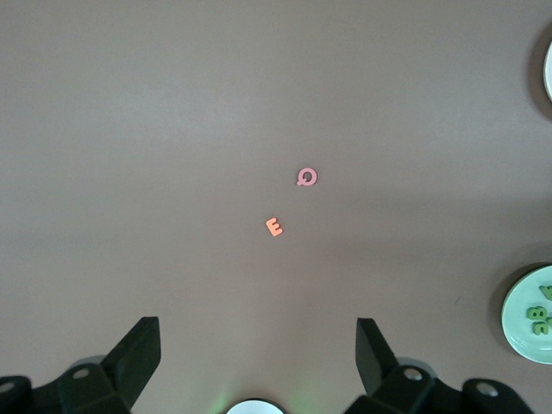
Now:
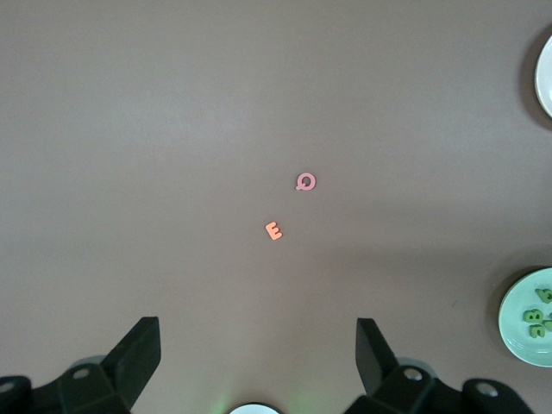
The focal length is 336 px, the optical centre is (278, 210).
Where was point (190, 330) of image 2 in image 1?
[190, 327]
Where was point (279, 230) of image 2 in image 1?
[279, 226]
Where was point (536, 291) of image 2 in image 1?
[541, 287]
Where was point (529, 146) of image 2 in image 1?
[536, 140]
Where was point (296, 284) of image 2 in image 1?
[297, 280]
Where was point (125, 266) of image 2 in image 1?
[124, 263]
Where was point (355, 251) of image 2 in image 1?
[357, 247]
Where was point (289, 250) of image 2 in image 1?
[290, 246]
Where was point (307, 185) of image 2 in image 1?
[308, 180]
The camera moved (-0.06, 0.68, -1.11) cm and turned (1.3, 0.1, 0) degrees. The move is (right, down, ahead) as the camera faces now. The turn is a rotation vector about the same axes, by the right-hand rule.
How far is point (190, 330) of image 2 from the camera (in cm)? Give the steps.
Match in image 1: (190, 327)
Lens distortion: small
Corrected for the turn = (190, 327) rotated by (-1.3, -0.1, 0) degrees = (189, 336)
Shift in y = 336 − 330 = 6 px, too small to triangulate
Estimated depth ≈ 69.1 cm
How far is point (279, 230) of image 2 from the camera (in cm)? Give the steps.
Match in image 1: (279, 226)
Lens distortion: small
Corrected for the turn = (279, 226) rotated by (-1.3, -0.1, 0) degrees = (278, 234)
Shift in y = 234 − 230 = 4 px, too small to triangulate
Estimated depth ≈ 64.5 cm
